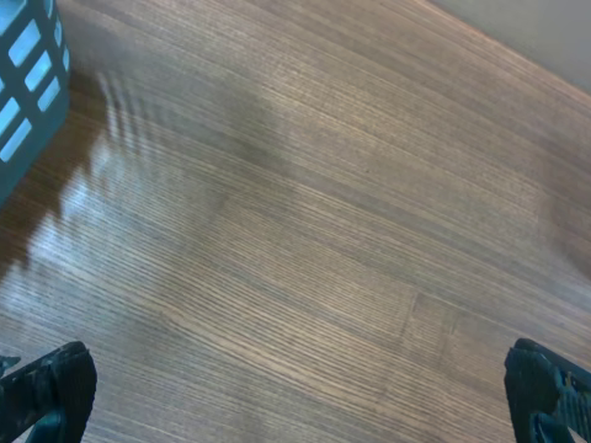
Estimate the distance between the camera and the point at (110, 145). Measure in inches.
Roughly 11.4 inches
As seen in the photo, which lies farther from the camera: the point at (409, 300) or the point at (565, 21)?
The point at (565, 21)
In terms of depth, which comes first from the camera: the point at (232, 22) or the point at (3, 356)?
The point at (3, 356)
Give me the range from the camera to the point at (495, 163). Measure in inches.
Roughly 14.3 inches
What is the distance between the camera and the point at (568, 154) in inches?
Roughly 15.2 inches
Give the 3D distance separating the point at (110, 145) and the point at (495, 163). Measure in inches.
Roughly 12.8 inches
